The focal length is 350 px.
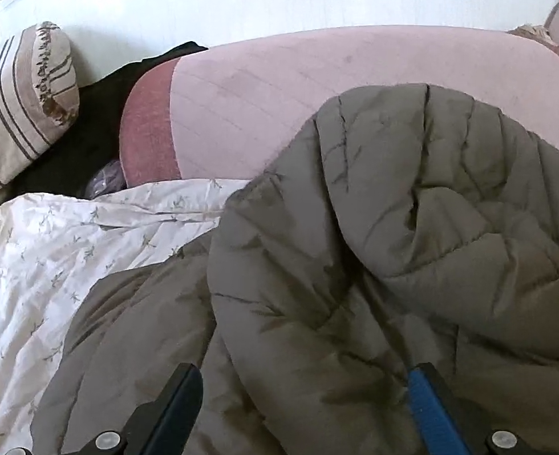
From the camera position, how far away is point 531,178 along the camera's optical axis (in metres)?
0.158

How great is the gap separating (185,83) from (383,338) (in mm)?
422

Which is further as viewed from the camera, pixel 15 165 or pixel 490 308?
pixel 15 165

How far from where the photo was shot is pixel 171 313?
17.8 centimetres

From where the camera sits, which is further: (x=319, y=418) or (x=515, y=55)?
(x=515, y=55)

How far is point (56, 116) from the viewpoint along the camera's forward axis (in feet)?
1.394

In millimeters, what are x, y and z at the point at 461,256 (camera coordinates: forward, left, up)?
(117, -67, -9)

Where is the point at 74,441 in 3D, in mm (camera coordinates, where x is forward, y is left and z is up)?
(120, 98, -93)

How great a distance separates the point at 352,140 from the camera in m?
0.169

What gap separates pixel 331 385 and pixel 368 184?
0.279ft

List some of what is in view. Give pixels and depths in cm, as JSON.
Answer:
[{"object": "puffy olive quilted jacket", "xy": [424, 259], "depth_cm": 12.2}, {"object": "black cloth", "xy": [92, 123], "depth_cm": 49.3}]

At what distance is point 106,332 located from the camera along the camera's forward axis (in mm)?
181

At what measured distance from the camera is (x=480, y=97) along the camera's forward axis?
395 millimetres

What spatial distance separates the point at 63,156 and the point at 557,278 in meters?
0.602

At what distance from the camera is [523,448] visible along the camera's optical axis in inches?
2.15

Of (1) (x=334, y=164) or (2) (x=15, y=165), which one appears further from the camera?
(2) (x=15, y=165)

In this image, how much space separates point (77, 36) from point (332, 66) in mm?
568

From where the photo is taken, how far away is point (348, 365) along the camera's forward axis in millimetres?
118
